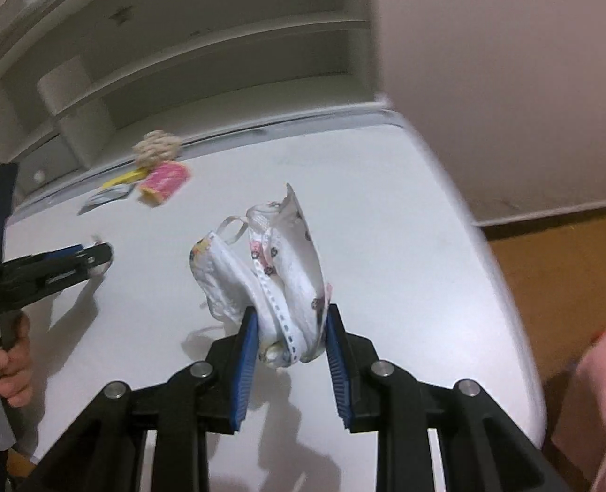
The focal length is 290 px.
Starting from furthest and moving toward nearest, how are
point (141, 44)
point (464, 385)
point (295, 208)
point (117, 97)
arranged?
1. point (117, 97)
2. point (141, 44)
3. point (295, 208)
4. point (464, 385)

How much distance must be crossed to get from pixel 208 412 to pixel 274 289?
0.214 feet

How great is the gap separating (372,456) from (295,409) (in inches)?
2.18

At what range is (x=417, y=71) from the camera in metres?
0.469

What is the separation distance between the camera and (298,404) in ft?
0.517

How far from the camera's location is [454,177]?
702mm

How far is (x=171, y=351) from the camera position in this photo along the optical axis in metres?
0.192

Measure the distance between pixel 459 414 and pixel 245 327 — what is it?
7.7 centimetres

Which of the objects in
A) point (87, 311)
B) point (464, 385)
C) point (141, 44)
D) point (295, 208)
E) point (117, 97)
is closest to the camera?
point (464, 385)

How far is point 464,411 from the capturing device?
0.056 m

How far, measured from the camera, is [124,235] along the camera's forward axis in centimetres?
27.4

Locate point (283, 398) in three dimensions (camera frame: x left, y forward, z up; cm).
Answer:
(1.2, 16.1, -9.5)

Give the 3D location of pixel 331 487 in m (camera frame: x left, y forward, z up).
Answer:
(-0.018, 0.121, -0.137)

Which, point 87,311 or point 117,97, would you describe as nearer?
point 87,311

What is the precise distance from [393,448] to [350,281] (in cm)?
15.8

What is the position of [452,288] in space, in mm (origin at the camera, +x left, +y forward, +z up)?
(-107, 184, -30)

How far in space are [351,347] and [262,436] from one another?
0.357 feet

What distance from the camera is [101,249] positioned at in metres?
0.212

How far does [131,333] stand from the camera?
0.671 feet

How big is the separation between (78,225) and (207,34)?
37.0 cm

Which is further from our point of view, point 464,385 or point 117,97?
point 117,97

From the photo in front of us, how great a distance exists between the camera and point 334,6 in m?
0.361

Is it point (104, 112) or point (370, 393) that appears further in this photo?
point (104, 112)
